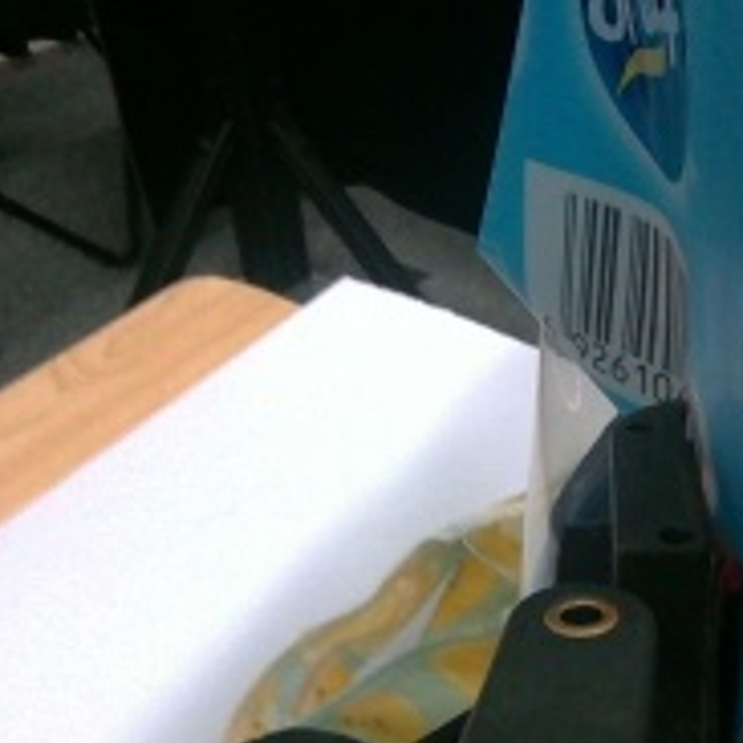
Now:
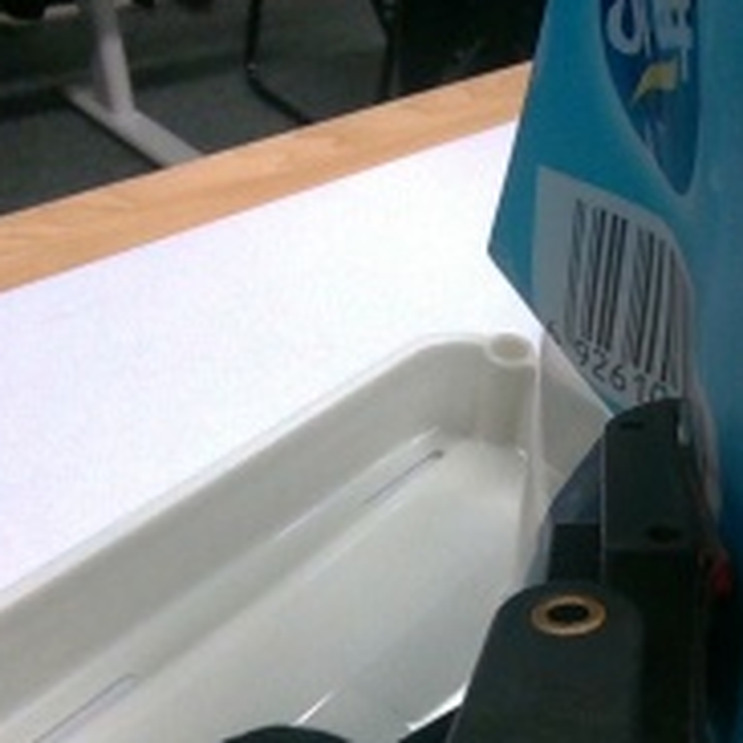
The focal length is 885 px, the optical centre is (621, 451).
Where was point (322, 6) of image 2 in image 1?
[66, 77]
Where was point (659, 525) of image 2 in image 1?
on the gripper
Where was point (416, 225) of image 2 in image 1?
out of view
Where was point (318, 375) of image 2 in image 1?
out of view
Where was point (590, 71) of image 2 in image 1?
moved
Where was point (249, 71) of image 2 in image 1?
out of view
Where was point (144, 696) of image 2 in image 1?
out of view
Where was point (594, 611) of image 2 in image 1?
on the gripper
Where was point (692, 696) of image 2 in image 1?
on the gripper
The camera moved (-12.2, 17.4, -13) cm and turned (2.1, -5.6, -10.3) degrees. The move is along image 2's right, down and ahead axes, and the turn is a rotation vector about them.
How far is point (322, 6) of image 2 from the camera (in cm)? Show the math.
Same point in image 1: (66, 77)
Lens distortion: small
With the camera's turn undone = (66, 77) rotated by (-2.1, 5.6, 10.3) degrees = (253, 53)
Parallax in x = 253 - 322 = -69 px
Pixels from centre = 253 - 621 = -368 px
Depth = (focal length * move right - pixels from centre * move ahead) / parallax = (885 * (-12.2) - (-368) * (-13)) / (-69) = (-10797 - 4784) / (-69) = -15581 / (-69) = 225.8 cm
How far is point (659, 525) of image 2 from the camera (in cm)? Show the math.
Same point in image 1: it moves with the camera, so can't triangulate
Depth by eye ~ 8.3 cm
